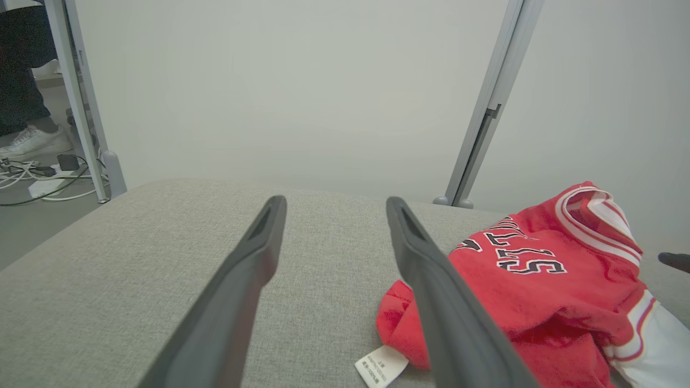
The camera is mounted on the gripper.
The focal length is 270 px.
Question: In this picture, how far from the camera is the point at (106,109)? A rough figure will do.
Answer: roughly 72 cm

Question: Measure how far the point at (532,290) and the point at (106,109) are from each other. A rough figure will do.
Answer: roughly 101 cm

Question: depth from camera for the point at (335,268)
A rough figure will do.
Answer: roughly 27 cm

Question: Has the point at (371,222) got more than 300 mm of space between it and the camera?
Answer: yes

